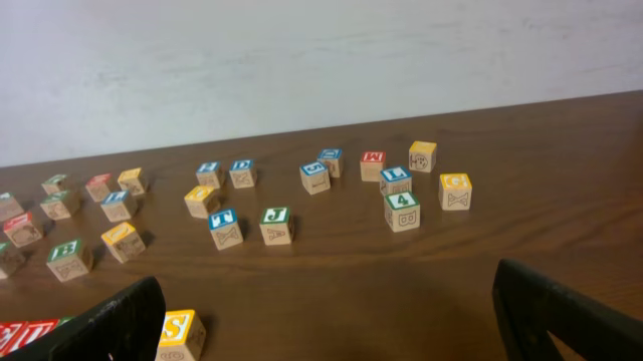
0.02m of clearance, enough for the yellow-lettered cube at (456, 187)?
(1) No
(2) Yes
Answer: 1
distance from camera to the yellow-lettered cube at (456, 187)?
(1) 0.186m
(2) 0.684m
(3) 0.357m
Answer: 3
